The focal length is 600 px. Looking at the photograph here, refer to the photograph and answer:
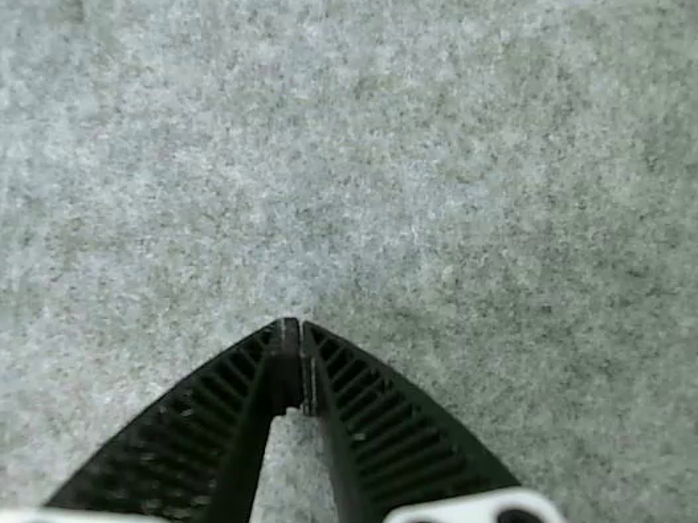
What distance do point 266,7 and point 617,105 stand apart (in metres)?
0.078

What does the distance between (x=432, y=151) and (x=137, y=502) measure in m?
0.087

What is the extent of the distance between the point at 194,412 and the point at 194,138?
6.5cm

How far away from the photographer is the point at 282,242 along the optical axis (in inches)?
5.20

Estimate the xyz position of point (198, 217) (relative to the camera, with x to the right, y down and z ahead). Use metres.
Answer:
(-0.034, -0.010, 0.134)

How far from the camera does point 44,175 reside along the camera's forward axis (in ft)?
0.452

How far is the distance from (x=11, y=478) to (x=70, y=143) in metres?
0.078

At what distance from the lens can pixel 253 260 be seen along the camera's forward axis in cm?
13.3

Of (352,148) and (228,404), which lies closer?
(228,404)

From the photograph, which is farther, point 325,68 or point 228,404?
point 325,68

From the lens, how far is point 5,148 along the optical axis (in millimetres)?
139

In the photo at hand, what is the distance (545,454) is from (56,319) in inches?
4.33

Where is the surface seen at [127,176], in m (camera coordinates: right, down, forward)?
(-0.051, -0.019, 0.136)

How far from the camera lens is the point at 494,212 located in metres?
0.128

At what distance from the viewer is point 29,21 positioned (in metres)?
0.139

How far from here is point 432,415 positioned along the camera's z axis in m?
0.095

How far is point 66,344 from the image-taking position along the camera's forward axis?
5.35 inches

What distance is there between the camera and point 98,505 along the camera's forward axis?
0.078 meters

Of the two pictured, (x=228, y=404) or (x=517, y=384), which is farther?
(x=517, y=384)

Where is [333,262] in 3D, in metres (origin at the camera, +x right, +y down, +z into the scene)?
(-0.003, 0.000, 0.131)
